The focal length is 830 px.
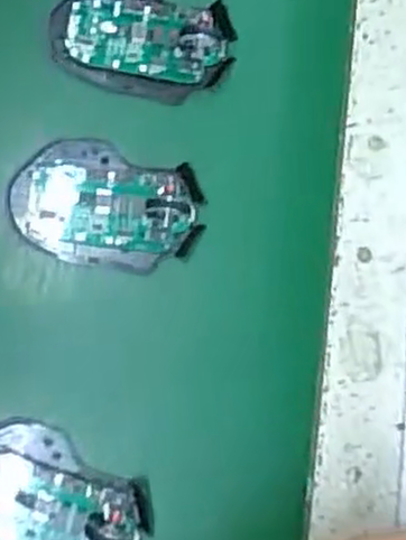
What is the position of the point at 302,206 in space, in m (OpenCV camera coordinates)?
(0.094, -0.062, 0.807)

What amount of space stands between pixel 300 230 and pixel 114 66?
352 mm

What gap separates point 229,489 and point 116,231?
37.4cm

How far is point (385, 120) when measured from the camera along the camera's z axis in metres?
0.534

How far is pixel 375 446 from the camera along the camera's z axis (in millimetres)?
515

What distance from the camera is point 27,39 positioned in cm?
58.8

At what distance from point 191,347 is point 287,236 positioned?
143 millimetres

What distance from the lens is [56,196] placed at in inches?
19.55

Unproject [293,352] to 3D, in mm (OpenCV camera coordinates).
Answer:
(84, 76, 822)

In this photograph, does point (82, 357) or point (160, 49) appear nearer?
point (160, 49)

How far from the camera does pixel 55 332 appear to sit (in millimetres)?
837

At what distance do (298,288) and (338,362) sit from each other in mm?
306

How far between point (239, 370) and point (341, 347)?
31.3 centimetres

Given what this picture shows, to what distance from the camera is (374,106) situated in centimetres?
53.5

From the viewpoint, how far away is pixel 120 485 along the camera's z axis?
494 mm

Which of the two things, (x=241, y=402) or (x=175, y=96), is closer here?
(x=175, y=96)

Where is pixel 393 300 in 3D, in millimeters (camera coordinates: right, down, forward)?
(113, 17, 522)

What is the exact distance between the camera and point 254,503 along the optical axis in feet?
2.575

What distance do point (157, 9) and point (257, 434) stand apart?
44.0cm

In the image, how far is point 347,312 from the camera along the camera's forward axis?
52.0 centimetres
